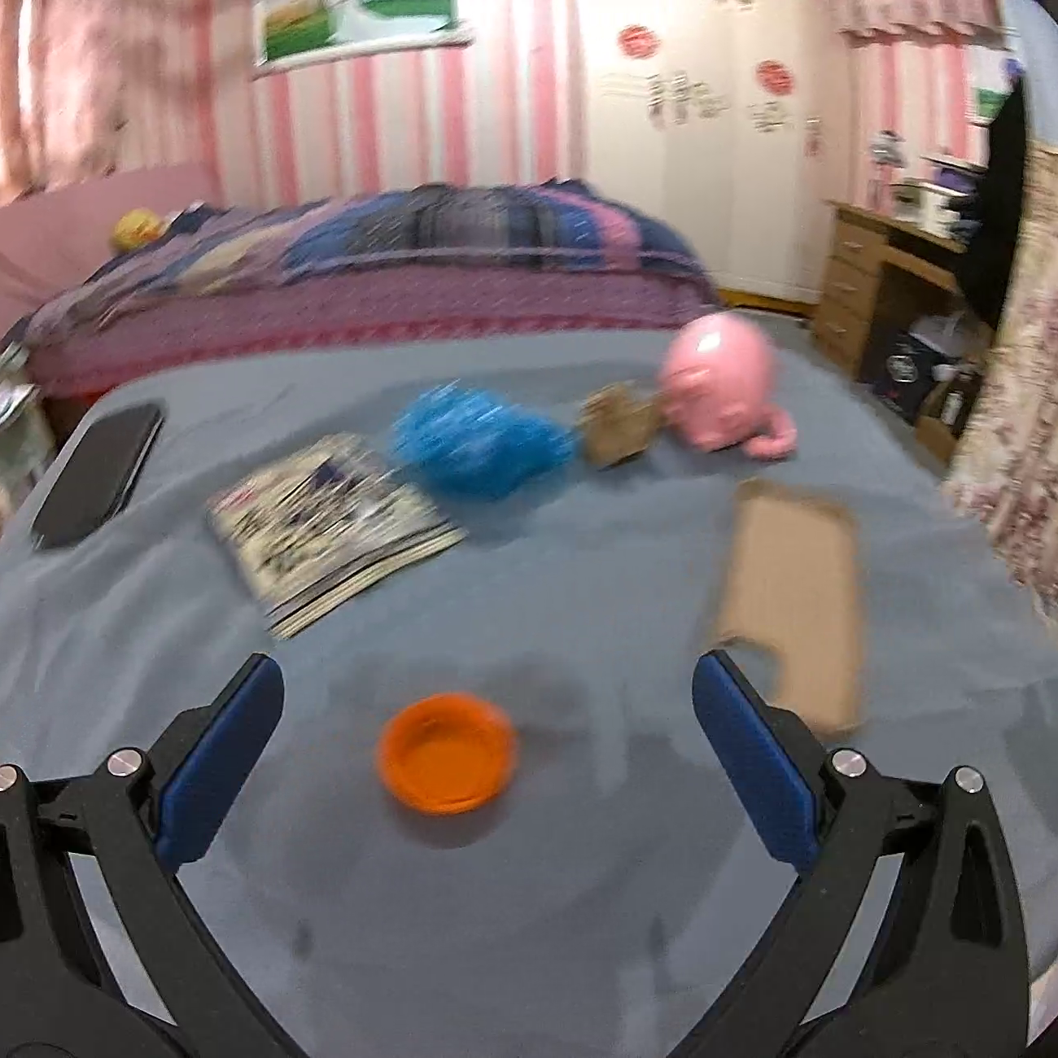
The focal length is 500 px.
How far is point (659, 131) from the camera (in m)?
1.786
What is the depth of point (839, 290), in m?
1.638
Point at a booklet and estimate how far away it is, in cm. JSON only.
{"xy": [330, 528], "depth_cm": 22.7}
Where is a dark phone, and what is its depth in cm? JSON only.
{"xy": [96, 475], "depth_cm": 27.8}
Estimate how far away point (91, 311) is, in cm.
104.8
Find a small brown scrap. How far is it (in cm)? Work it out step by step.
Pixel: (618, 422)
Opposite edges: (615, 384), (625, 460)
Span in pixels = sqrt((625 - 615)^2 + (460 - 384)^2) = 77 px
Real span ≈ 4.4 cm
Distance from the camera = focal length * real span / span in pixels = 500 * 4.4 / 77 = 28.6 cm
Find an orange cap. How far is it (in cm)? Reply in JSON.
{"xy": [445, 762], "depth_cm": 15.1}
